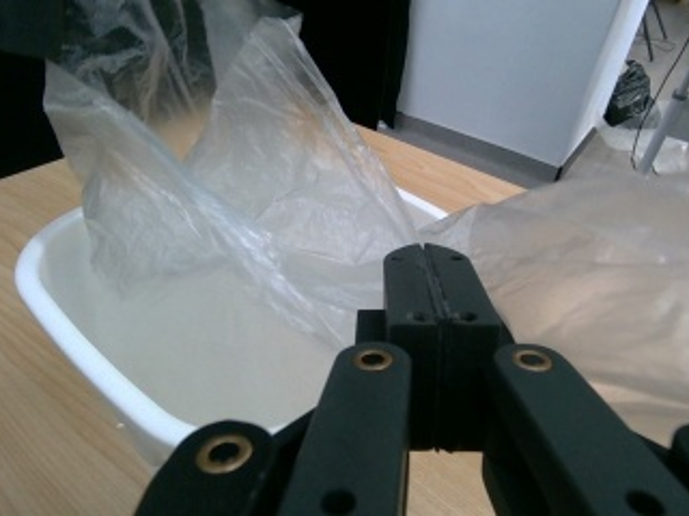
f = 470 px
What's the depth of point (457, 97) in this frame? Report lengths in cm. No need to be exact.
181
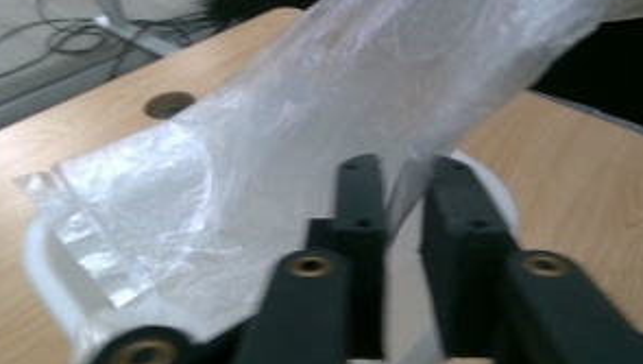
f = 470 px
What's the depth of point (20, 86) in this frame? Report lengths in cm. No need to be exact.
173
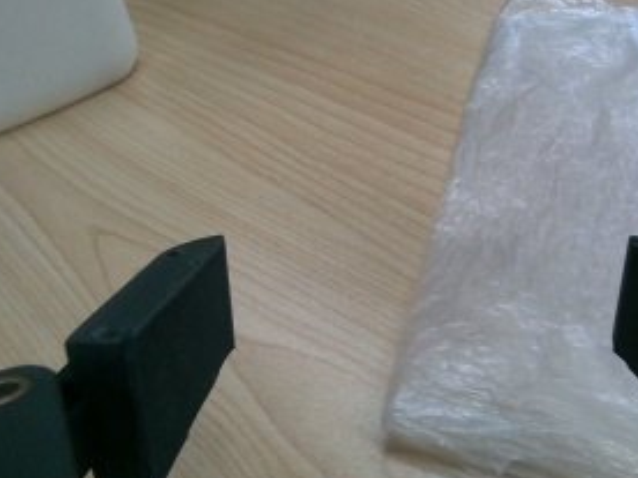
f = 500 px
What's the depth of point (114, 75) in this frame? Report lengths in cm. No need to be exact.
25
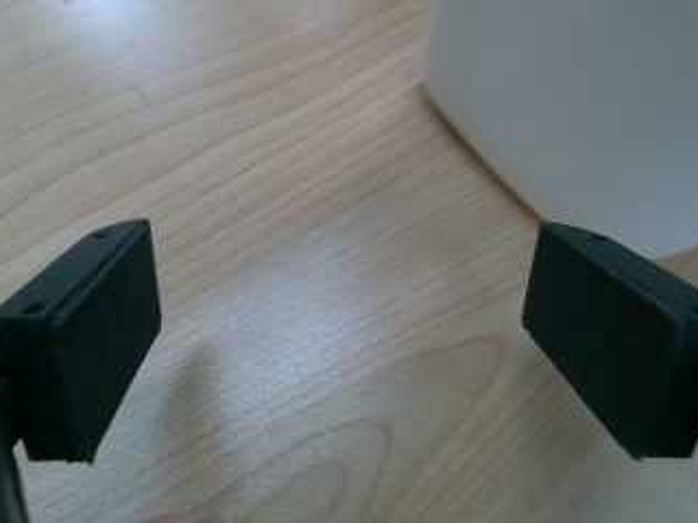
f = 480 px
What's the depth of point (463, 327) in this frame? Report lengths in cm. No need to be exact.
12
